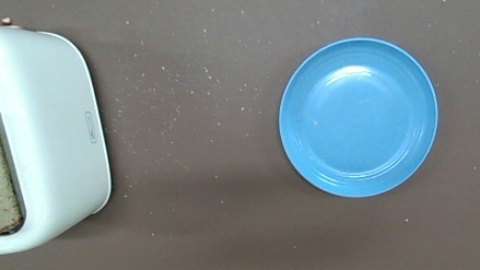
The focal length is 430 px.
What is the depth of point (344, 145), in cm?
55.3
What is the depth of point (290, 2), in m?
0.514
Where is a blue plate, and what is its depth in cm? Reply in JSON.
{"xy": [358, 113], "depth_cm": 54.3}
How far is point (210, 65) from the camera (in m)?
0.532
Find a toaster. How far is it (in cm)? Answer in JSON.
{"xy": [30, 74], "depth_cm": 40.1}
